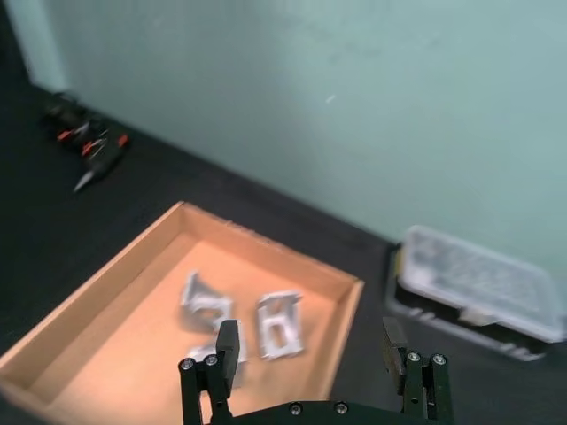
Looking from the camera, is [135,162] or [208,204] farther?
[135,162]

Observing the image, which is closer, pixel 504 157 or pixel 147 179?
pixel 147 179

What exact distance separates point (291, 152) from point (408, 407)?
26.29 inches

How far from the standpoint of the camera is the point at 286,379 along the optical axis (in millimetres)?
284

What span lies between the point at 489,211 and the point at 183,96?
2.232 feet

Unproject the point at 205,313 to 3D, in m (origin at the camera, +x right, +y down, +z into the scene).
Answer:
(-0.070, 0.091, 0.314)

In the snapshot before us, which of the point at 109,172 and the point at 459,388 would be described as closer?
the point at 459,388

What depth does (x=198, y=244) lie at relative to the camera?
37.5 centimetres

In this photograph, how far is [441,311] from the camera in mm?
342

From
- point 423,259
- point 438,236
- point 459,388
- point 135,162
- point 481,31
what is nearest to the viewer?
point 459,388

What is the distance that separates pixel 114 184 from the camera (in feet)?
1.376

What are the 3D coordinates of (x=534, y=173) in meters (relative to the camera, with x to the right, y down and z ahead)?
(0.419, -0.065, 0.575)

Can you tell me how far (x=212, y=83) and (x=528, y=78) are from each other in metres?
0.569

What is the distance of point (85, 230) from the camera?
0.359 meters

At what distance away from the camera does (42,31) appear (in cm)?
82.8

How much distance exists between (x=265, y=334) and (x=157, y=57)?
27.46 inches

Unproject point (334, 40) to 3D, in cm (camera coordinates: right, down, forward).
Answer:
(8.9, -29.7, 59.6)

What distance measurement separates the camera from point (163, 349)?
282 millimetres

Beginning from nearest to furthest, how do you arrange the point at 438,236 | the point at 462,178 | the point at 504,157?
the point at 438,236 < the point at 504,157 < the point at 462,178

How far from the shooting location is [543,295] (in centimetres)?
35.5

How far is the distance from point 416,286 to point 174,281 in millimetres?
231

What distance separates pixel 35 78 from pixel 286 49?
2.148ft

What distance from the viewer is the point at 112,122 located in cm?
51.8
